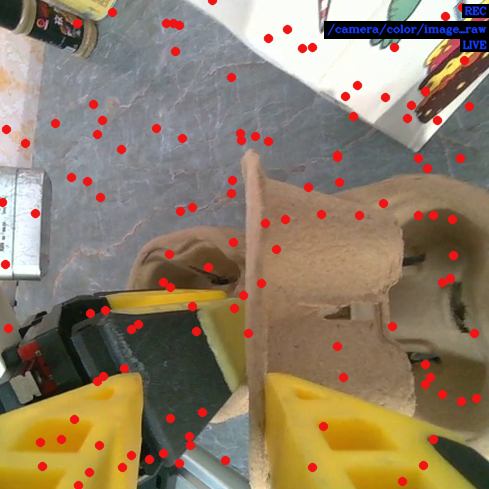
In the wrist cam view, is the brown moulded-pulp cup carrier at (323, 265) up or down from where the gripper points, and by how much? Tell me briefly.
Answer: Should be 1.0 cm up.
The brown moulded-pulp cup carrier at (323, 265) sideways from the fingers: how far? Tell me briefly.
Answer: Best guess: 3.7 cm to the right.
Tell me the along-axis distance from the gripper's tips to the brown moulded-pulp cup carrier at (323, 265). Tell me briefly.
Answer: 4.1 cm ahead.
